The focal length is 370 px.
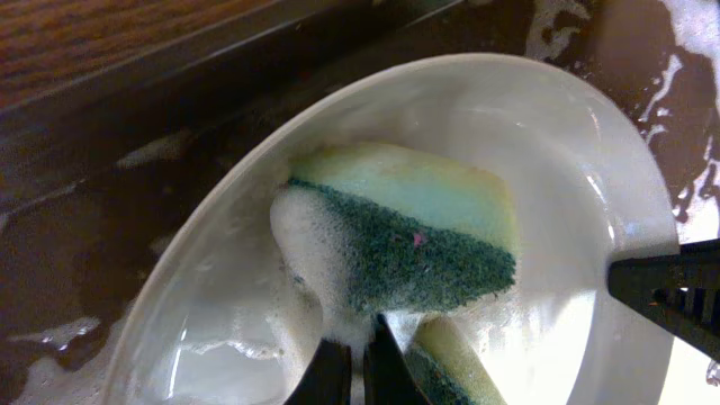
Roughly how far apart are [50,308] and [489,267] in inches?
3.80

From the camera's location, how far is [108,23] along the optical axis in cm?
7.5

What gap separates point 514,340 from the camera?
0.135 m

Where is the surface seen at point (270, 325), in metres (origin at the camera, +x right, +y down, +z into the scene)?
(-0.025, 0.033, 0.100)

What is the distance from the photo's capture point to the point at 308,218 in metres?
0.084

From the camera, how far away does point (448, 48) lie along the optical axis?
10.5 centimetres

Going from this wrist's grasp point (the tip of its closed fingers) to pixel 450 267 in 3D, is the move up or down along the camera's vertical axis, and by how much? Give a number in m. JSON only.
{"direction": "up", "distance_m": 0.019}

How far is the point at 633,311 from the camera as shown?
0.510 ft

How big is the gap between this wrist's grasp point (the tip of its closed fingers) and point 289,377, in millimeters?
27

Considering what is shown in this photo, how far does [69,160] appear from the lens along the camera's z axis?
75 millimetres

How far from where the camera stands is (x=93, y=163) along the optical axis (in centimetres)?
7.7

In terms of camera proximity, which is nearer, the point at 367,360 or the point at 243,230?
the point at 367,360

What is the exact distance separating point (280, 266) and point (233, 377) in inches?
1.34

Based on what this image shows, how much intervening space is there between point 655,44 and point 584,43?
0.040 meters

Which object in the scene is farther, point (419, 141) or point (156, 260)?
point (419, 141)

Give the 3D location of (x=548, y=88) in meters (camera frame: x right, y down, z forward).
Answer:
(0.059, -0.036, 0.113)

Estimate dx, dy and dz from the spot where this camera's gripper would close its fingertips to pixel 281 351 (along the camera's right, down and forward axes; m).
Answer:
(-0.021, 0.008, 0.007)

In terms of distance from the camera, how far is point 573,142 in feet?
0.411

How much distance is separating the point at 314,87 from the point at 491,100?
53 mm

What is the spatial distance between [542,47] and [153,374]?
148mm

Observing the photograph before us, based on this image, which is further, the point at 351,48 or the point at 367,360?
the point at 351,48

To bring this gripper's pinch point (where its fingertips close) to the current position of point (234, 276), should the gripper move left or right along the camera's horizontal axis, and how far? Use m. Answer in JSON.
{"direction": "left", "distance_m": 0.032}

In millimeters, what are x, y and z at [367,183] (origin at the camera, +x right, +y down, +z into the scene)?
(2, -5, 84)

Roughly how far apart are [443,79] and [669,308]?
4.65 inches

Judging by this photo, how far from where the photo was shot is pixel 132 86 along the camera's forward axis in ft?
0.254
